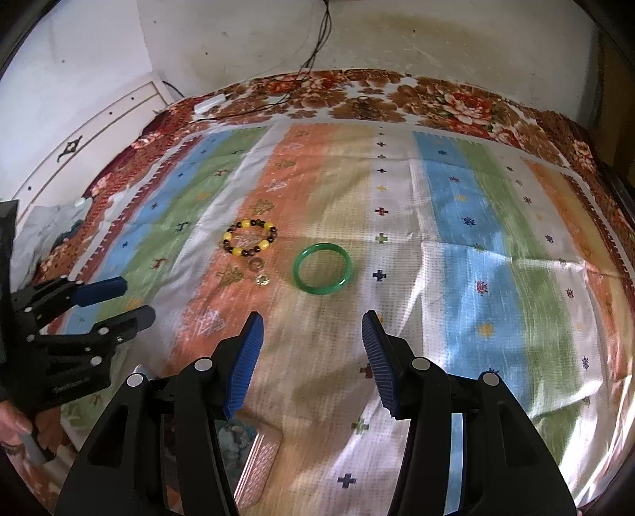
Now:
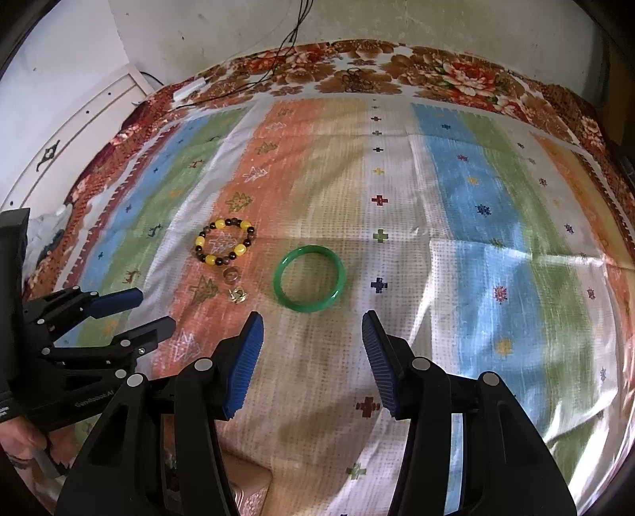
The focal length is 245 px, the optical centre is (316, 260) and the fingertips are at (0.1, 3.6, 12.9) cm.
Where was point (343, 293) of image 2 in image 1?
[350, 281]
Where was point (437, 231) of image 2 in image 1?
[428, 236]
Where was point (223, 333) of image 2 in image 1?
[247, 310]
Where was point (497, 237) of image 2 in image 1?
[479, 242]
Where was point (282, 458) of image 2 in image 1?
[294, 416]
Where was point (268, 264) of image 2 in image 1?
[288, 257]
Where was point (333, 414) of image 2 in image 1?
[341, 377]
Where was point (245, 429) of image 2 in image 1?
[262, 391]
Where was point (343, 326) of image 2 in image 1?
[349, 306]
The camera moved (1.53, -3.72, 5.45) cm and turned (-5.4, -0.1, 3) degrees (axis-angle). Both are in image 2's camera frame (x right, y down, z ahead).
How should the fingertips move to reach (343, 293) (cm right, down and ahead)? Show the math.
Same point in image 1: (350, 281)
Lens distortion: small
With the camera's turn undone = (350, 281) rotated by (5.4, 0.1, -3) degrees = (351, 256)
Disparity in y = 256 − 293 = -37 px
Pixels from centre = 256 − 260 = -4 px
Depth = (focal length × move down − pixels from centre × move ahead) ÷ disparity = (245 × (-3.72) − (-4) × 5.45) ÷ (-37) = (-911.4 − (-21.8)) ÷ (-37) = -889.6 ÷ (-37) = 24.0 cm
Right of the camera = (x − centre x) × depth ÷ focal length = (343 − 316) × 24.0 ÷ 245 = 2.6 cm
Down from the camera = (y − centre y) × depth ÷ focal length = (293 − 260) × 24.0 ÷ 245 = 3.2 cm
From the fingertips = (right, down, depth) − fingertips = (2.6, 3.2, 24.0) − (0.1, 3.6, 12.9) = (2.5, -0.4, 11.1) cm
Would closing now pinch that exact spot? no
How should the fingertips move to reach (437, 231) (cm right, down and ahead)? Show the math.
Same point in image 1: (428, 236)
Lens distortion: small
With the camera's turn undone = (428, 236) rotated by (5.4, 0.1, -3) degrees = (428, 206)
Disparity in y = 206 − 231 = -25 px
Pixels from centre = 206 − 260 = -54 px
Depth = (focal length × move down − pixels from centre × move ahead) ÷ disparity = (245 × (-3.72) − (-54) × 5.45) ÷ (-25) = (-911.4 − (-294.3)) ÷ (-25) = -617.1 ÷ (-25) = 24.7 cm
Right of the camera ≈ 13.5 cm
Down from the camera ≈ -3.2 cm
From the fingertips = (right, down, depth) − fingertips = (13.5, -3.2, 24.7) − (0.1, 3.6, 12.9) = (13.4, -6.8, 11.8) cm
Would closing now pinch that exact spot? no
